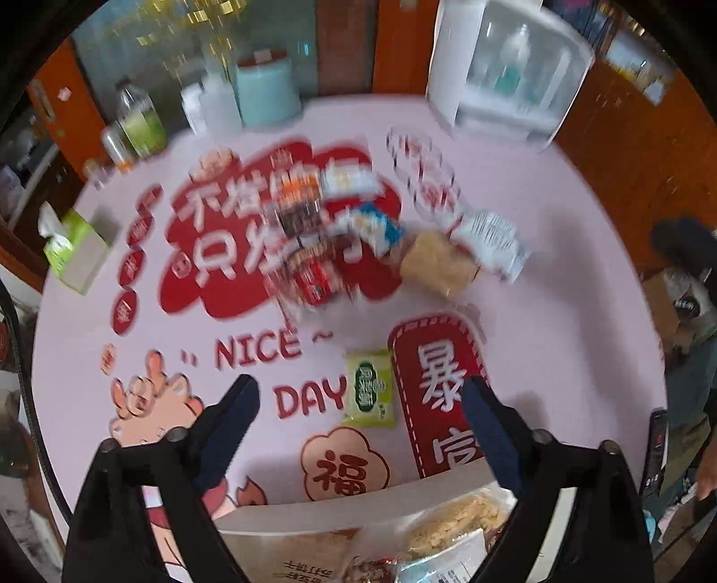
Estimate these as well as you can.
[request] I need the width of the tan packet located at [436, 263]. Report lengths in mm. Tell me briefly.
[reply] The tan packet located at [436, 263] measures 74 millimetres across.
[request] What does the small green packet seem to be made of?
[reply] It seems to be made of thin plastic film.
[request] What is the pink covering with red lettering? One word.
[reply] Tablecloth
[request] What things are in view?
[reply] Snack packets, bottles, a tissue box, a teal container, a white bin and a printed table cover.
